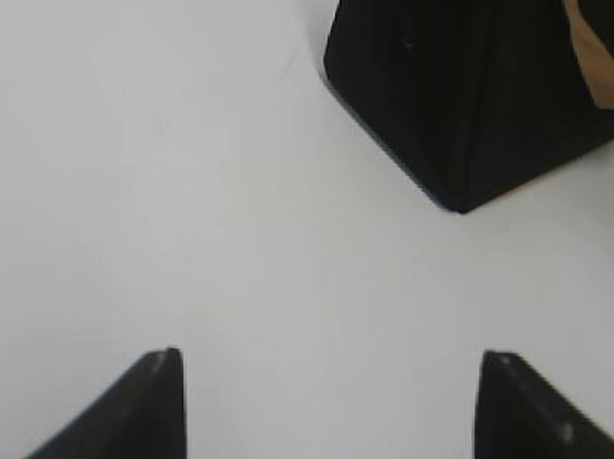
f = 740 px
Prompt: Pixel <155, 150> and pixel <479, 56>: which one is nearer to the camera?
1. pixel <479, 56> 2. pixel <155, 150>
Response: 1

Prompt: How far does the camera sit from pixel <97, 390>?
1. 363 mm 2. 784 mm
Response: 1

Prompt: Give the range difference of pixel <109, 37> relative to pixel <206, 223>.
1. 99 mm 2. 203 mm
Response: 1

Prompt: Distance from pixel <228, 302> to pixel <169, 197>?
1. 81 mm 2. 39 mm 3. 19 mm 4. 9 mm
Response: 1

